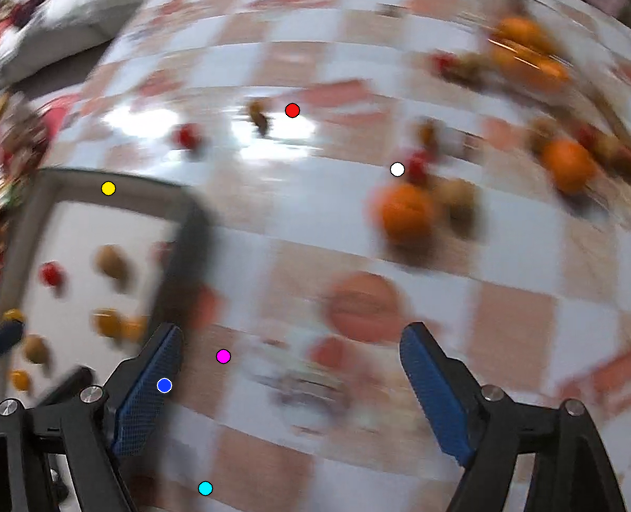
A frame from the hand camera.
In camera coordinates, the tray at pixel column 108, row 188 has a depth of 0.235 m.
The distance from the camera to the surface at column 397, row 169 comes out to 0.208 m.
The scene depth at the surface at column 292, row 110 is 0.234 m.
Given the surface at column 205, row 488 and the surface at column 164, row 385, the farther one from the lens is the surface at column 205, row 488.
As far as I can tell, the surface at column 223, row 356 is 0.194 m from the camera.
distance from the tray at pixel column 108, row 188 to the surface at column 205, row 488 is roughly 0.252 m
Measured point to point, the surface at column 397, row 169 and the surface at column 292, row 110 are 0.095 m apart.
